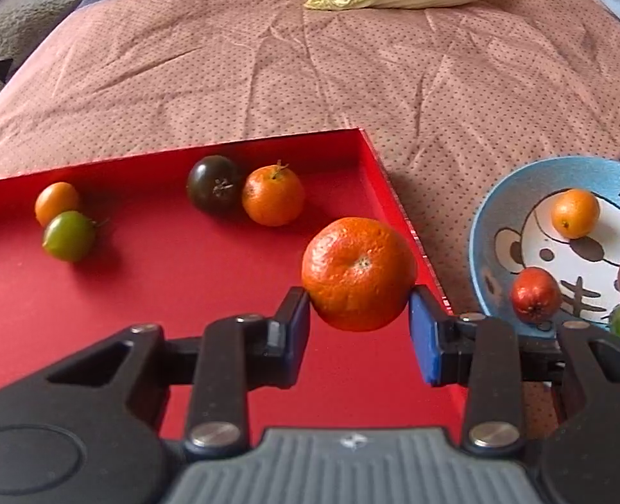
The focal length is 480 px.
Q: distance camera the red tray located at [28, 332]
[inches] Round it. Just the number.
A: 10
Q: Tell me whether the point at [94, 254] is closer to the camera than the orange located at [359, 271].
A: No
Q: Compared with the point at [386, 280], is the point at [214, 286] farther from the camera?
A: Yes
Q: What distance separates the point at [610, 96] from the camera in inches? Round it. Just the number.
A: 14
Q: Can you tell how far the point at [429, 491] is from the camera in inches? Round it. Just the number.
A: 2
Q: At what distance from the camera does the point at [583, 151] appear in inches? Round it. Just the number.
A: 13
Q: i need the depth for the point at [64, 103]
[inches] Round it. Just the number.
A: 15
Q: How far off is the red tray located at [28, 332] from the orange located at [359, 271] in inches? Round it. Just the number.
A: 8
